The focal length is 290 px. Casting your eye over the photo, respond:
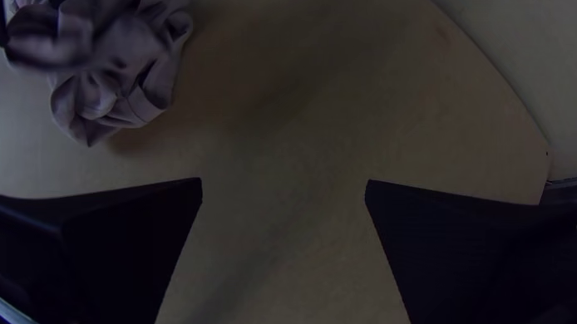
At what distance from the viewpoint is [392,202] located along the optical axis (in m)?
0.09

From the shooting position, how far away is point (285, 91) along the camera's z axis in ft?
0.90

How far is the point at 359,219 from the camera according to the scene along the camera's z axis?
27.7 cm

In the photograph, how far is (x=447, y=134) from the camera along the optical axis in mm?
303

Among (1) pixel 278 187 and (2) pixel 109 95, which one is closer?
(2) pixel 109 95

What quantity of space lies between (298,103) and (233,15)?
0.12 metres

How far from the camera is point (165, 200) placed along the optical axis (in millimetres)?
81

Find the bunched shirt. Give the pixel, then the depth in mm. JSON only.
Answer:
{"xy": [123, 49], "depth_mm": 200}

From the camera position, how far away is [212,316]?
247 mm

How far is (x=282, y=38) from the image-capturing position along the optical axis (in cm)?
27.8

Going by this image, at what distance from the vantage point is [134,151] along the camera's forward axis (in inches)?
9.75

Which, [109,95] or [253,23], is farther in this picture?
[253,23]

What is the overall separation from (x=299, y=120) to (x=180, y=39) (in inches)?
5.54

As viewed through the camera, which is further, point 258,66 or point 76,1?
point 258,66

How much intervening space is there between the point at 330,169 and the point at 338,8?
0.607 feet

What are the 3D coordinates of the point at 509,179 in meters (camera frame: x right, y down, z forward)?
(0.309, 0.040, 0.316)

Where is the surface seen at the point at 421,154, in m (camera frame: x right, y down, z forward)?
(0.148, -0.004, 0.295)

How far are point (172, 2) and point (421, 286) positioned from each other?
273 mm
